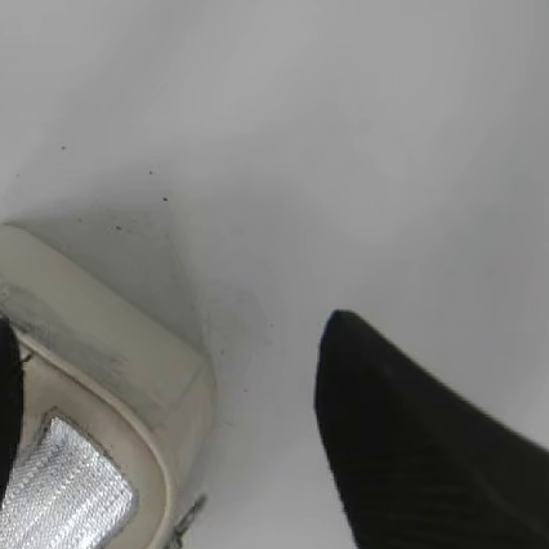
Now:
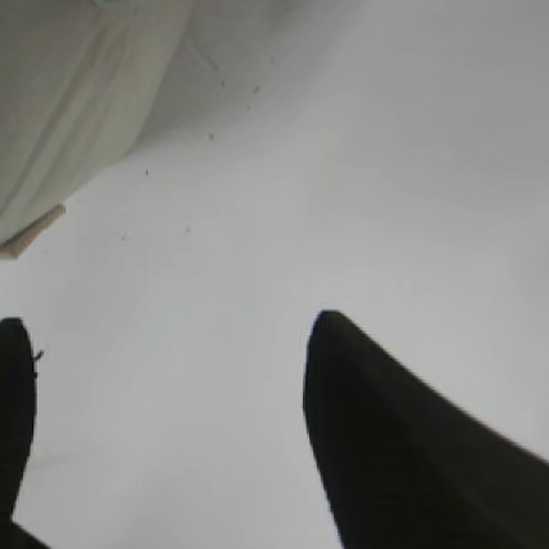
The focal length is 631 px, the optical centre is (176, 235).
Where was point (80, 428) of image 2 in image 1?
out of view
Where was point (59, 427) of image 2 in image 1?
out of view
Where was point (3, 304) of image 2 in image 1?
out of view
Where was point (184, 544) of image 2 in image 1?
out of view
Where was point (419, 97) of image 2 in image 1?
[315, 547]
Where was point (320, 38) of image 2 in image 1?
[258, 502]
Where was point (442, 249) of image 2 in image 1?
out of view
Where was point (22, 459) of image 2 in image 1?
on the gripper
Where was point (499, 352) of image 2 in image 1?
out of view
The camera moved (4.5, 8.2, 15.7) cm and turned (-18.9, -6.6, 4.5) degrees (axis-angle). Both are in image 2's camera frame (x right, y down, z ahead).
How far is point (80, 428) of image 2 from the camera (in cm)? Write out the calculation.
Same point in image 1: out of view, so can't triangulate
Estimated depth: about 27.3 cm
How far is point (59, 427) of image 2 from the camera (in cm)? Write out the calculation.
Same point in image 1: out of view, so can't triangulate
Estimated depth: about 27.7 cm
